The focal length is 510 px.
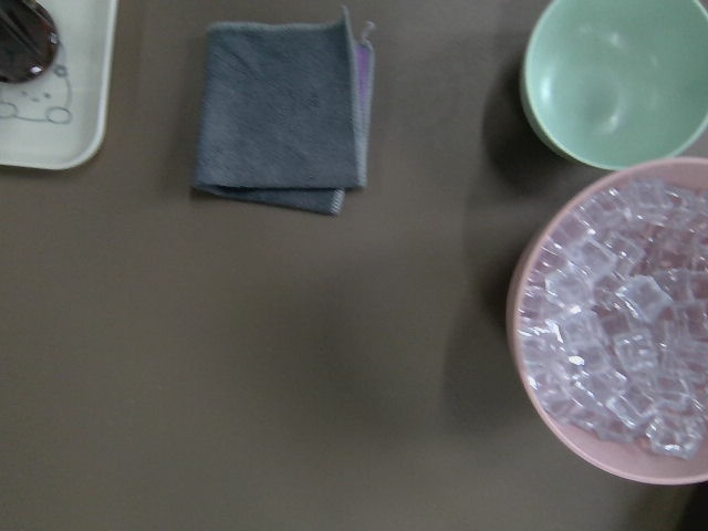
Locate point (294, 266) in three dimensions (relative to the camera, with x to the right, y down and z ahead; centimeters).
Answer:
(-4.7, 0.2, 39.6)

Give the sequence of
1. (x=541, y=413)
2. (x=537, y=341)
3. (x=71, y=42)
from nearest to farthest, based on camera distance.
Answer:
(x=541, y=413) → (x=537, y=341) → (x=71, y=42)

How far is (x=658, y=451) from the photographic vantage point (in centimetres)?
34.3

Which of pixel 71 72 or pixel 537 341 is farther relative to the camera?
pixel 71 72

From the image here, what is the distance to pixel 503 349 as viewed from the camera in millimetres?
404

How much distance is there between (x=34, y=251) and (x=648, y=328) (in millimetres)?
462

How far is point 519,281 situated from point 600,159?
0.424 ft

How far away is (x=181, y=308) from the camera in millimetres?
395

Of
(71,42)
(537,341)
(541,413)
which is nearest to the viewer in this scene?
(541,413)

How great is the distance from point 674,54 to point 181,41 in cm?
36.4

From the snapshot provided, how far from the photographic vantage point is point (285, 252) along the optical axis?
39.6 cm

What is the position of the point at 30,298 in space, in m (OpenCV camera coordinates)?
(-0.249, 0.026, 0.391)

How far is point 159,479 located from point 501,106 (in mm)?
393

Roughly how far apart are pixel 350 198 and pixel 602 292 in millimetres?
197

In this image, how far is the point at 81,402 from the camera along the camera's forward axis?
15.55 inches

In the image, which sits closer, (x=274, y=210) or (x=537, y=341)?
(x=537, y=341)

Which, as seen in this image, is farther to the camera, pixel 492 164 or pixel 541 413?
pixel 492 164

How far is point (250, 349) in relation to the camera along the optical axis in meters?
0.398

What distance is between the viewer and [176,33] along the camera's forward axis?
388 mm

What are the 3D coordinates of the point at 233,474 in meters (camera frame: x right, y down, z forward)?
(-0.095, 0.165, 0.400)

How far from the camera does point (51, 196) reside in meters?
0.389

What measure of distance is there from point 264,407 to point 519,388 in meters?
0.201

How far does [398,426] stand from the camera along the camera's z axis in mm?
403
